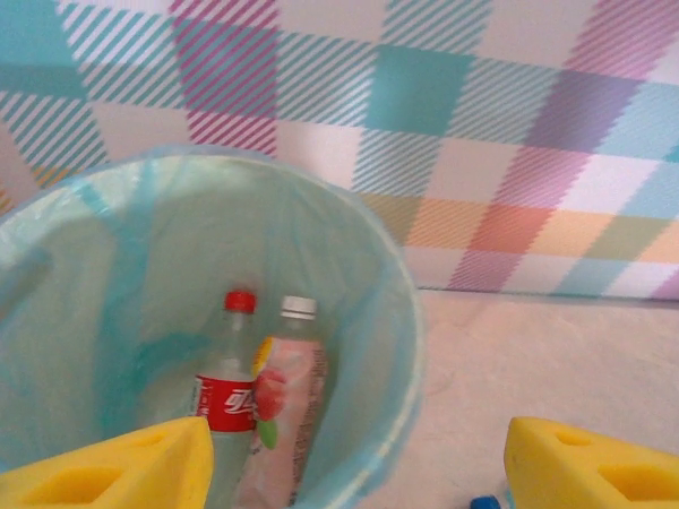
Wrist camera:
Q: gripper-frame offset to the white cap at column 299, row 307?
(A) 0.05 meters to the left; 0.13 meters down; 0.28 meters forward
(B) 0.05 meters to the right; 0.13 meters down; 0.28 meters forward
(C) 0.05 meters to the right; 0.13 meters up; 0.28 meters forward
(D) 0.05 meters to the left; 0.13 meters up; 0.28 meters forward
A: (A)
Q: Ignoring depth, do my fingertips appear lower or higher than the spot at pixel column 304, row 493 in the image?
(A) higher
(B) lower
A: (A)
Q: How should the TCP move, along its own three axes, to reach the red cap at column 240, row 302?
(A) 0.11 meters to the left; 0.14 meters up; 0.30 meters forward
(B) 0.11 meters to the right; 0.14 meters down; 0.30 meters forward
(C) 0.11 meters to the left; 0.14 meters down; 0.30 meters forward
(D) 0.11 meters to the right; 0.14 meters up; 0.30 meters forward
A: (C)
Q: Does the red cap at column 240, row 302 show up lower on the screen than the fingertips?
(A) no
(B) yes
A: (A)
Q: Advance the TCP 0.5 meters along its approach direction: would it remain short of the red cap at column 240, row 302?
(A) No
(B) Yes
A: (A)
